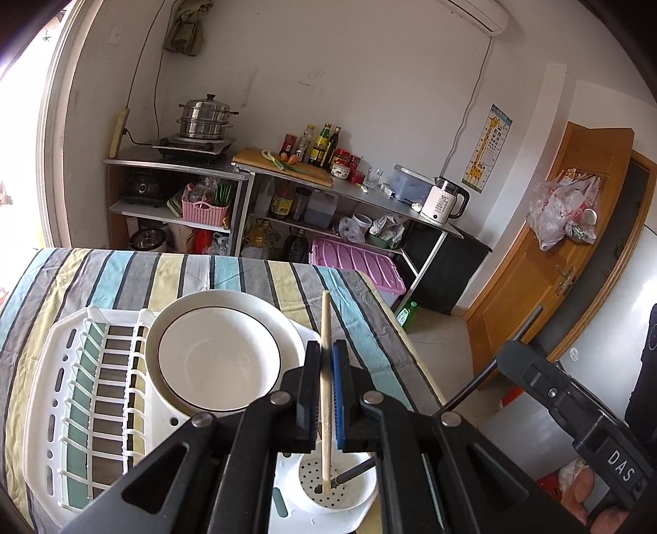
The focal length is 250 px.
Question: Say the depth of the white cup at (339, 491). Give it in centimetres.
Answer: 18.4

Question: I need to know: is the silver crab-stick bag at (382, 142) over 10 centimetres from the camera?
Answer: Not in view.

